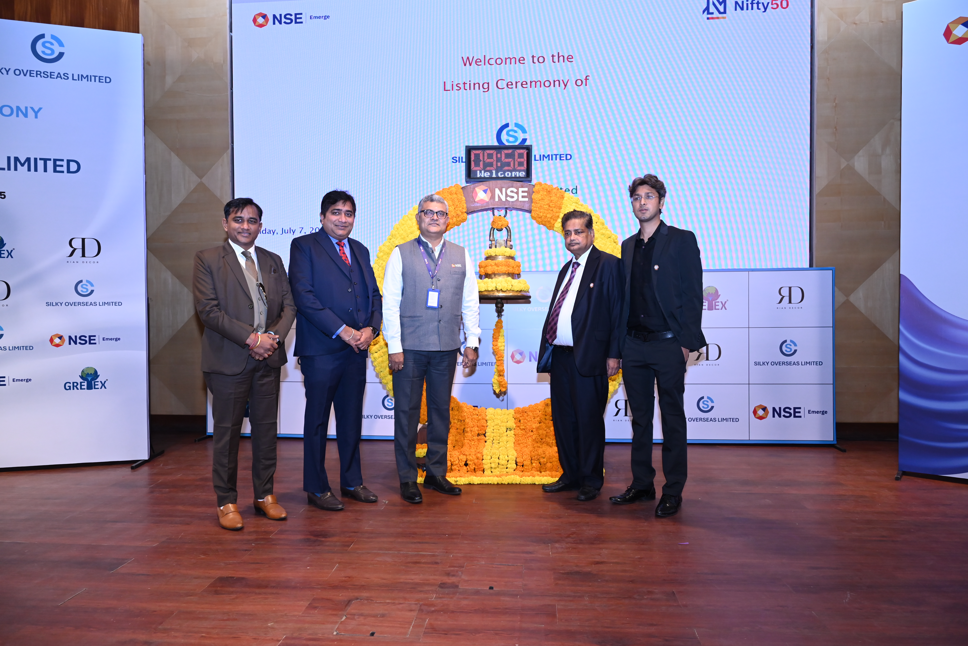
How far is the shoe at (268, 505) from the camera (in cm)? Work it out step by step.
Opposite edges: (255, 511), (285, 511)
Physical span across the line of sight ~ 16.2 cm
Span in pixels = 285 - 255 = 30 px
Focal length ~ 640 px
Distance from the camera = focal length * physical span / span in pixels = 640 * 16.2 / 30 = 345.6 cm
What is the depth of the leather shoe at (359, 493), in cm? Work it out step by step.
Opposite edges: (340, 487), (378, 499)
Physical span across the line of sight ~ 22.3 cm
Span in pixels = sqrt((378 - 340)**2 + (499 - 487)**2) = 40 px
Distance from the camera = focal length * physical span / span in pixels = 640 * 22.3 / 40 = 356.8 cm
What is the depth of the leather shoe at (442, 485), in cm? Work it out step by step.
Opposite edges: (424, 478), (461, 490)
Physical span across the line of sight ~ 23.8 cm
Span in pixels = sqrt((461 - 424)**2 + (490 - 478)**2) = 39 px
Distance from the camera = focal length * physical span / span in pixels = 640 * 23.8 / 39 = 390.6 cm
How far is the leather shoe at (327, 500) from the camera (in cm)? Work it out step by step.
Opposite edges: (308, 503), (343, 503)
Physical span across the line of sight ~ 19.2 cm
Span in pixels = 343 - 308 = 35 px
Distance from the camera = focal length * physical span / span in pixels = 640 * 19.2 / 35 = 351.1 cm
